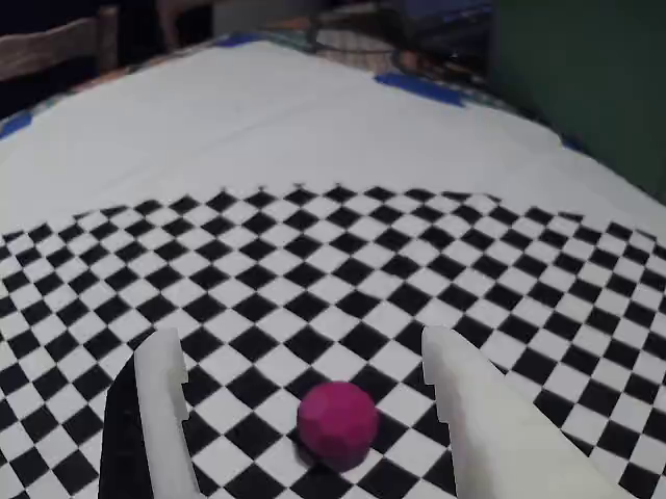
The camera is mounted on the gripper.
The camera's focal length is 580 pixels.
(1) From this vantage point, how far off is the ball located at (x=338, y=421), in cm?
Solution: 21.4 centimeters.
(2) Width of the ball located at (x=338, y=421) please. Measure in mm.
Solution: 34 millimeters.
